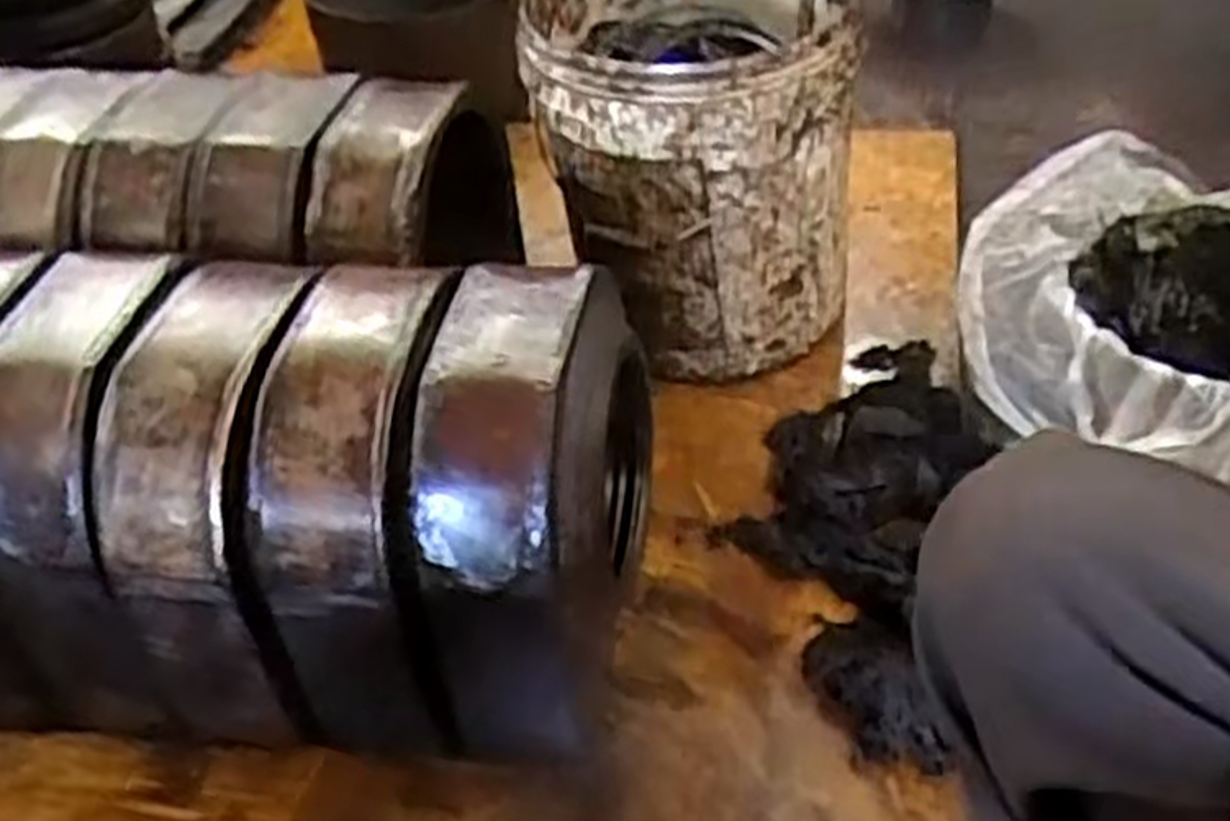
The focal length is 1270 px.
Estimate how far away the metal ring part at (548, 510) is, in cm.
97.7
